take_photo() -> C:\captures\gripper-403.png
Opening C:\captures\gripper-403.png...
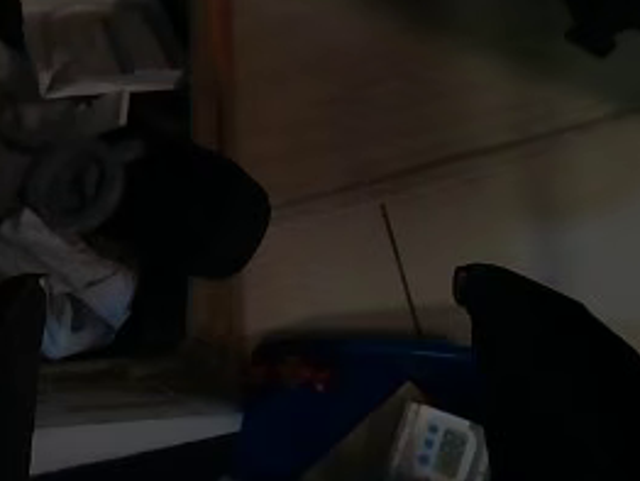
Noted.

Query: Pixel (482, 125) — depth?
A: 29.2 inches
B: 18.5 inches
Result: A: 29.2 inches
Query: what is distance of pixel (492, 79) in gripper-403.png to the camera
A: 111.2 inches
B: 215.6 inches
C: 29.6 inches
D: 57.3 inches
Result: C: 29.6 inches
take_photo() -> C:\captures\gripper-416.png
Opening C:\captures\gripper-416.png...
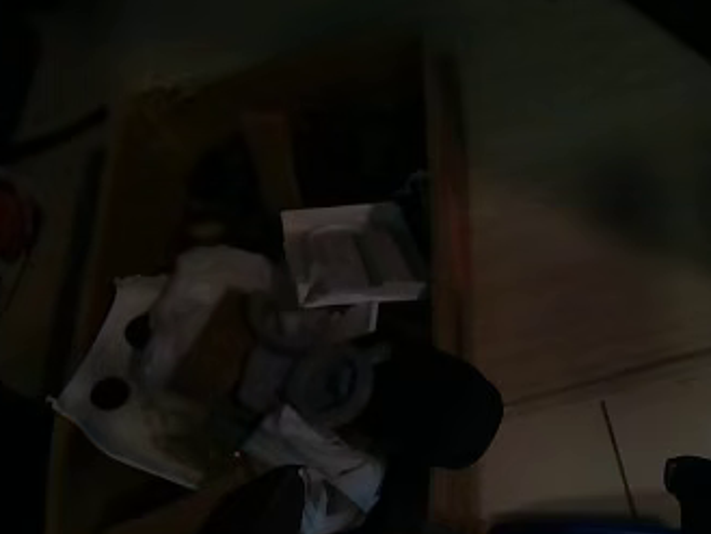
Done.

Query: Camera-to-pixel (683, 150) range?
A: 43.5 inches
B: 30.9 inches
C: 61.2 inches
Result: B: 30.9 inches
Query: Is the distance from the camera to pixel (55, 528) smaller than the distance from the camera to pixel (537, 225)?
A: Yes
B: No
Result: A: Yes
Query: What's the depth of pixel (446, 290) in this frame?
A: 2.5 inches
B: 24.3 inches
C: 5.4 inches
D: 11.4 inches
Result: B: 24.3 inches
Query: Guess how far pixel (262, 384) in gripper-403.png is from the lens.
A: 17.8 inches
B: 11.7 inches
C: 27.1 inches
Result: C: 27.1 inches
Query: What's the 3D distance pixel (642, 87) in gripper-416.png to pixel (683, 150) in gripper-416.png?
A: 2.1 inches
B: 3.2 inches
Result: B: 3.2 inches
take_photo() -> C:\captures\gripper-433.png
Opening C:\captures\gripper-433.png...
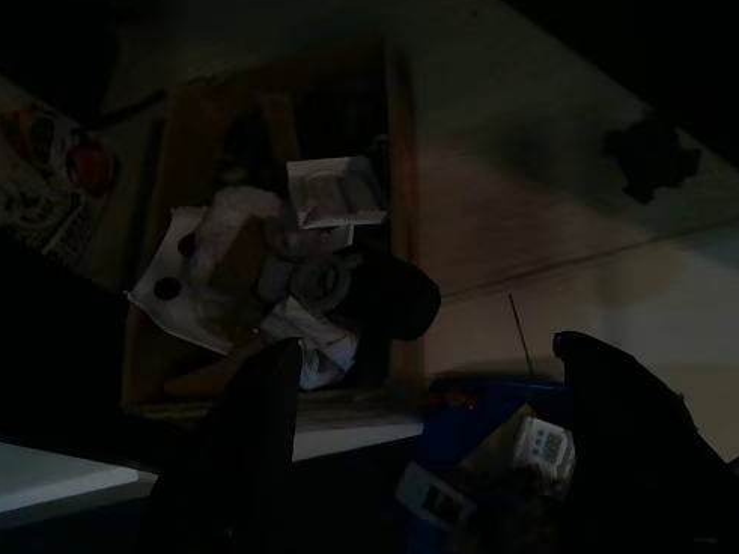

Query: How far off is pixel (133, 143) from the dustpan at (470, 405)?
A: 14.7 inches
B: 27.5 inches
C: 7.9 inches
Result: B: 27.5 inches
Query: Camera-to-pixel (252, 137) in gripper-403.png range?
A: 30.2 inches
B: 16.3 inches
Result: A: 30.2 inches
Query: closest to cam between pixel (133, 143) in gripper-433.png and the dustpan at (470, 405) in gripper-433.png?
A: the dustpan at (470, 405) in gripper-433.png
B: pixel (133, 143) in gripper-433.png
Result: A: the dustpan at (470, 405) in gripper-433.png
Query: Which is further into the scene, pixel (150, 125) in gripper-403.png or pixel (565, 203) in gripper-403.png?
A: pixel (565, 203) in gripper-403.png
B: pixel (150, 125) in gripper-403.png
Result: A: pixel (565, 203) in gripper-403.png
